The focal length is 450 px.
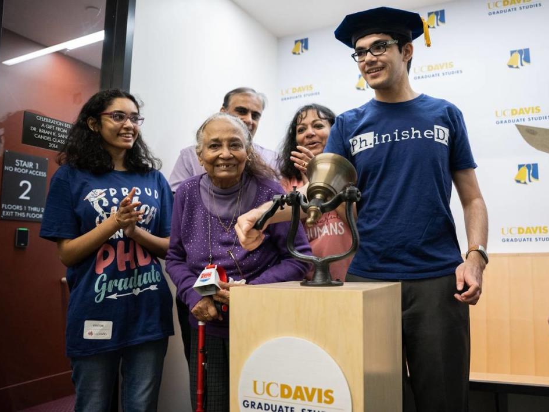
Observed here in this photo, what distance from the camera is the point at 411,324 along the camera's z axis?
1.35 meters

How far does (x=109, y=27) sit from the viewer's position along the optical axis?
2.77 metres

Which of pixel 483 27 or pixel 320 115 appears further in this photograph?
pixel 483 27

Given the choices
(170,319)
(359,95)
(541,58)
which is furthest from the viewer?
(359,95)

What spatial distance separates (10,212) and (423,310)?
217cm

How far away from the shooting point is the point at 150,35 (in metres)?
2.92

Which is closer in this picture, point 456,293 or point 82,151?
point 456,293

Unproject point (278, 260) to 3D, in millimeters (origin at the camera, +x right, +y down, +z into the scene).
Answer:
(14, 189, 1577)

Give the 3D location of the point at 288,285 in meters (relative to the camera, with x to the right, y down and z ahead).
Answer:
(0.04, 0.20, 1.16)

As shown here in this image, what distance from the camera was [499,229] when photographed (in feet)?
11.8

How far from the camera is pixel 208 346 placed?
1.52 m

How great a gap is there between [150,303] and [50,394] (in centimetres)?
146

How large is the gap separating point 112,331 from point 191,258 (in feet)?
1.59

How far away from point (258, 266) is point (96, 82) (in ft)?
6.24

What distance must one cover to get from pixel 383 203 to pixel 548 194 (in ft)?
8.77

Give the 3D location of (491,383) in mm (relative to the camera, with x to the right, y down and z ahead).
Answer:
(1231, 1007, 2566)

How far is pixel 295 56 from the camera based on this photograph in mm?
4703

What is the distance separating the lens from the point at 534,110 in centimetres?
358

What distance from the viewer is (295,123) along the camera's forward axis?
8.05 feet

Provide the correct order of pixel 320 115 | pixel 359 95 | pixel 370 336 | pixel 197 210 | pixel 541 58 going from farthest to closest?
1. pixel 359 95
2. pixel 541 58
3. pixel 320 115
4. pixel 197 210
5. pixel 370 336

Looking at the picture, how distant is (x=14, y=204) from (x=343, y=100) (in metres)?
3.04

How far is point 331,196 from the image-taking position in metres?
1.16

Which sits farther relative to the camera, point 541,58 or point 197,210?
point 541,58
